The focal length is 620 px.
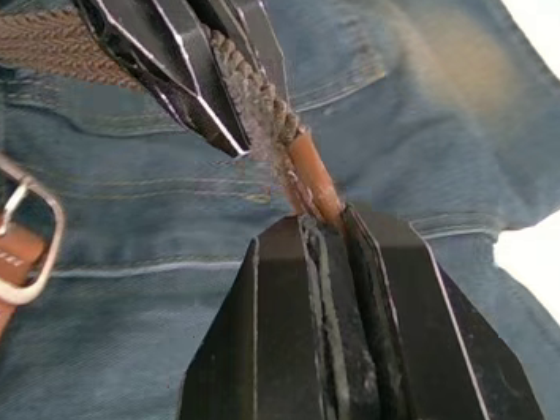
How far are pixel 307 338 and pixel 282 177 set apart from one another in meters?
0.047

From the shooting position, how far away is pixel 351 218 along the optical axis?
86 millimetres

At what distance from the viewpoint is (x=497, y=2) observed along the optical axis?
0.481 meters

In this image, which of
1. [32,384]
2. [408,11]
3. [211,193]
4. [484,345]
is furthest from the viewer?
[408,11]

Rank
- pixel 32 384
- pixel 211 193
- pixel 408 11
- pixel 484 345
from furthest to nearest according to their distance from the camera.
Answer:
1. pixel 408 11
2. pixel 211 193
3. pixel 32 384
4. pixel 484 345

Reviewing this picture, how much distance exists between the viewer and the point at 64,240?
0.776ft

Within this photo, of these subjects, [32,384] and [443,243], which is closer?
[32,384]

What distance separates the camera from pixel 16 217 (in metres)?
0.220

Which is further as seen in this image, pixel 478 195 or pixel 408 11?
pixel 408 11

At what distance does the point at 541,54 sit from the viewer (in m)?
0.487

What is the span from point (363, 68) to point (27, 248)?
0.202 m

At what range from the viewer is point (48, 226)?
0.227 metres

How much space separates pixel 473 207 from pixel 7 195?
0.208m

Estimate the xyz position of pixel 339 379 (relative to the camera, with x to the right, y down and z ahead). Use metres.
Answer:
(0.006, 0.017, 0.064)

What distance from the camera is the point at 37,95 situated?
25.5 centimetres

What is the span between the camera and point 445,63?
415 millimetres

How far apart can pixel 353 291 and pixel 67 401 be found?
170 millimetres

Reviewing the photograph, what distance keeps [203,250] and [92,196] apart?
0.160 feet

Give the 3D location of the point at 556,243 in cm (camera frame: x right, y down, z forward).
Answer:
(17.3, 2.1, 39.0)

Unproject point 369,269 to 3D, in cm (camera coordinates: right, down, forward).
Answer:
(1.1, 0.7, 7.6)

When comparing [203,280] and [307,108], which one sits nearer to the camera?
[203,280]

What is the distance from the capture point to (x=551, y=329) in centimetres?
34.2

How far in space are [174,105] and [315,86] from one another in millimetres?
215
